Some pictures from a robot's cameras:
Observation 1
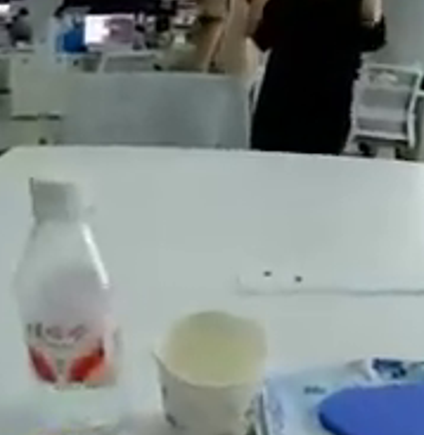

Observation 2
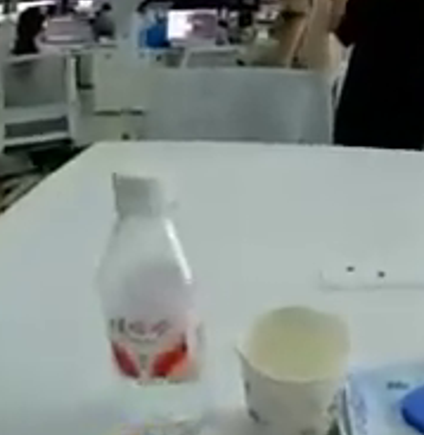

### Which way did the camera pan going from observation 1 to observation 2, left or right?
Left

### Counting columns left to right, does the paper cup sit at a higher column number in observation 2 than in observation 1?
Yes

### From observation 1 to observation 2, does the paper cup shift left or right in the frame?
Right

